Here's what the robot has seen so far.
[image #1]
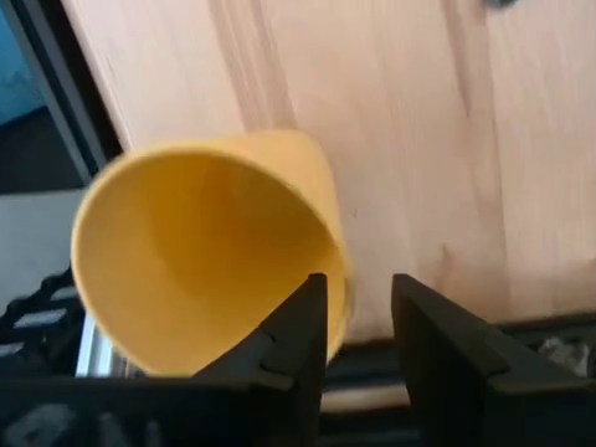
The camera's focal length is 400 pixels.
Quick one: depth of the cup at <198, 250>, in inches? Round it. 6 inches
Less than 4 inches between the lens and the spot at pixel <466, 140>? No
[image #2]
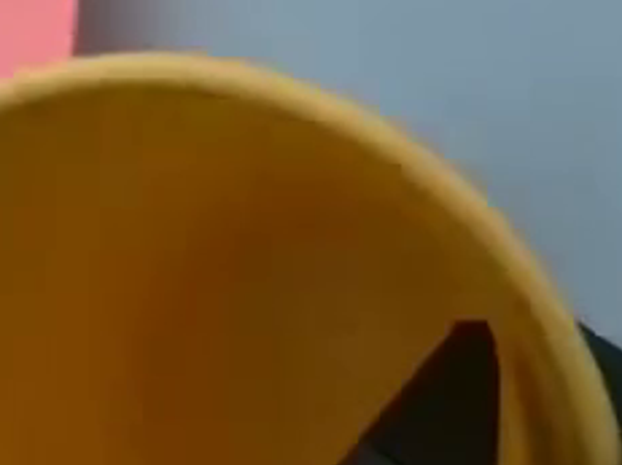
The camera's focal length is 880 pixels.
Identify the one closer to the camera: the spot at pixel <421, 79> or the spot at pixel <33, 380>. The spot at pixel <33, 380>
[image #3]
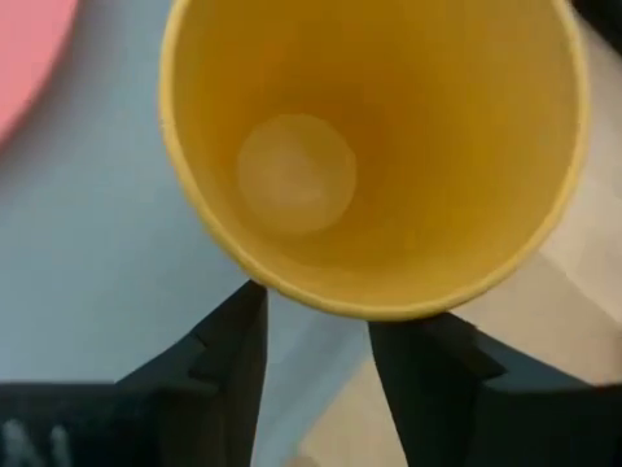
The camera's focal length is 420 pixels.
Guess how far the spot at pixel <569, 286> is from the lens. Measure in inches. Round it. 8 inches
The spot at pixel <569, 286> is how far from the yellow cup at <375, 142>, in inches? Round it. 5 inches
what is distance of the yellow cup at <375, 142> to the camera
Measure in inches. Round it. 5 inches
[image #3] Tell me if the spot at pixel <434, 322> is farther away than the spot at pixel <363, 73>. No
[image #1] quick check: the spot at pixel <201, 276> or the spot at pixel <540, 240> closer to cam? The spot at pixel <201, 276>
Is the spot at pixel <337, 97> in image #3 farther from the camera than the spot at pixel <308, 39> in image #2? No
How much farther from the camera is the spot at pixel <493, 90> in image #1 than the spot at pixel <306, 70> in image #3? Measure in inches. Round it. 2 inches
